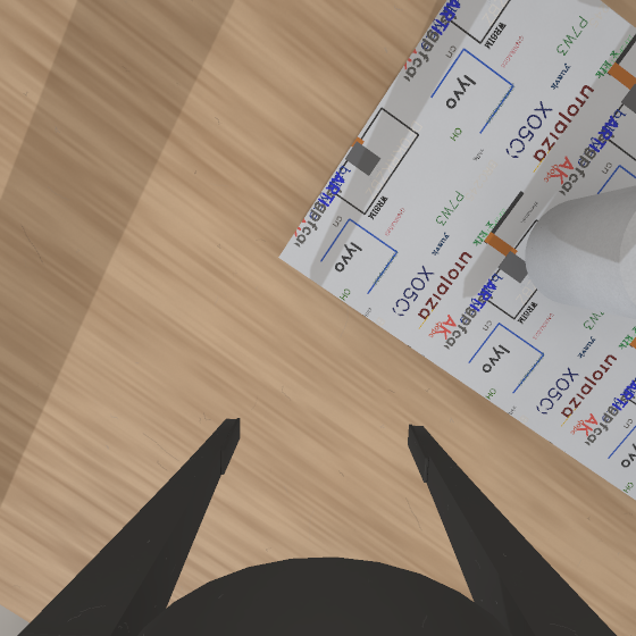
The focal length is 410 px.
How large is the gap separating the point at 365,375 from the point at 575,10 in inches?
6.73

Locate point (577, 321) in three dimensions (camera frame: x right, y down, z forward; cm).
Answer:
(11.3, 0.2, 17.9)

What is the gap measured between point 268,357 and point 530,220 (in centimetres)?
13.0

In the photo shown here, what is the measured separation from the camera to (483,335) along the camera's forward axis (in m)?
0.18

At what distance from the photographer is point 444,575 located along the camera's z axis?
8.40 inches

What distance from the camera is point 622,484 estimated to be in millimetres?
190

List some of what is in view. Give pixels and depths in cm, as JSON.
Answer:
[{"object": "cylinder", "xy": [587, 252], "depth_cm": 13.3}, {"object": "book", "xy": [473, 208], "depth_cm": 17.3}]

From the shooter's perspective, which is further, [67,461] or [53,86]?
[67,461]

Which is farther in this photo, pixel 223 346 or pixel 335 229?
pixel 223 346

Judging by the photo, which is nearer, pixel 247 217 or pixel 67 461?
pixel 247 217

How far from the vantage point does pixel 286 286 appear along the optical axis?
19.2 cm

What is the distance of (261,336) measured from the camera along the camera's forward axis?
0.643 ft

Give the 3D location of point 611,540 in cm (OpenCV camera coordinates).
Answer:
(14.9, 11.3, 20.8)

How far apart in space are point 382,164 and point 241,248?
7.2 centimetres

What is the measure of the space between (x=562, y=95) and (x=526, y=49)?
0.02 metres

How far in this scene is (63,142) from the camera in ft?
0.60

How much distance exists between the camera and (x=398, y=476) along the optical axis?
0.21 m

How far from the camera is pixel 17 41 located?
17.8 cm
